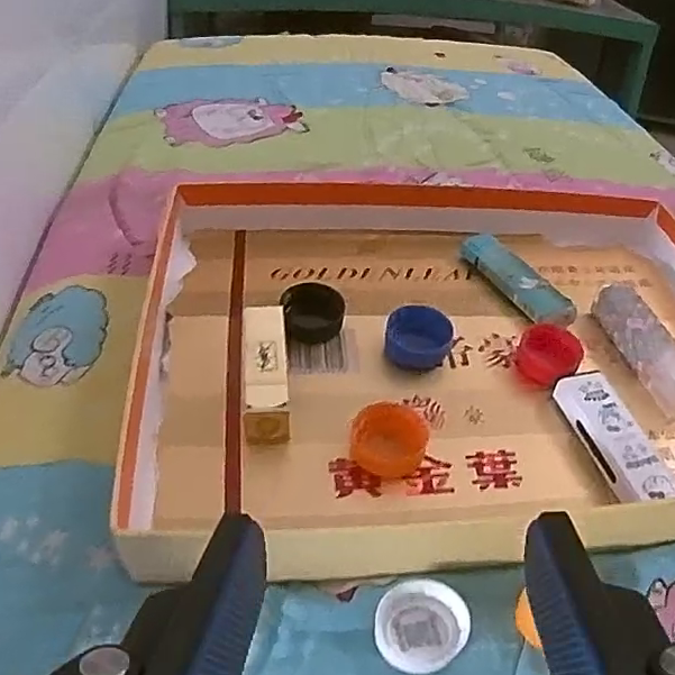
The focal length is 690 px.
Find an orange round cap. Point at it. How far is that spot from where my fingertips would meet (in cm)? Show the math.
Where the fingertips would meet: pixel (396, 530), depth ≈ 13.1 cm
Orange round cap: pixel (389, 435), depth ≈ 27.1 cm
Ahead = object depth − fingertip depth = 27.1 − 13.1 = 14.0 cm
Right of the fingertips ≈ -0.3 cm
Down from the fingertips ≈ -0.2 cm
Distance = √(ahead² + right² + down²) = √(14.0² + (-0.3)² + (-0.2)²) = 14.0 cm
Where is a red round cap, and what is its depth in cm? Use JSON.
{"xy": [547, 355], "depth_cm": 32.0}
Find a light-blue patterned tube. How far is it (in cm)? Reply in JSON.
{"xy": [517, 291], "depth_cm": 34.6}
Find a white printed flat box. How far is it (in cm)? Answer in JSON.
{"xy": [617, 440], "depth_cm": 27.4}
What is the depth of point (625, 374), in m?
0.323
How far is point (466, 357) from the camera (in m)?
0.316
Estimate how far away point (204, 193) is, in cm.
36.4
